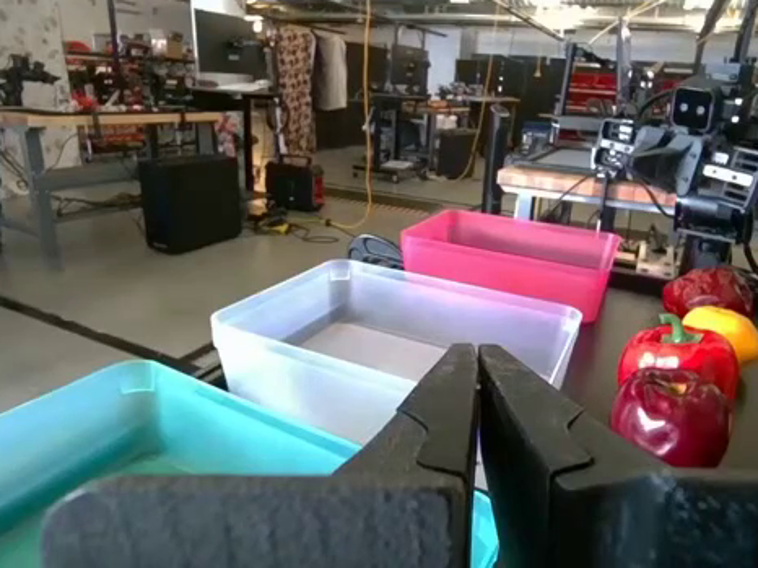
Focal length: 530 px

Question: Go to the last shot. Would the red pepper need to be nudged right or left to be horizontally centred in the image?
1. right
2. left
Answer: 2

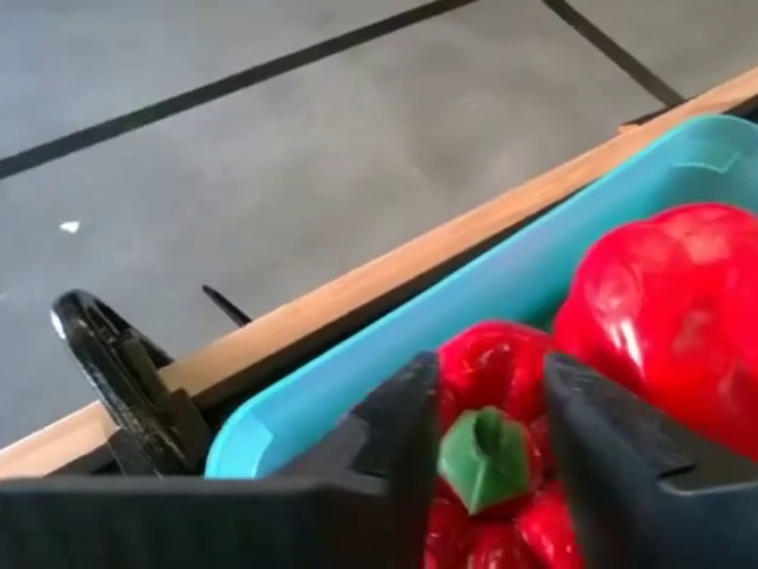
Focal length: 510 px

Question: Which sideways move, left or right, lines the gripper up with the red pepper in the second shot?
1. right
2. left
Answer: 1

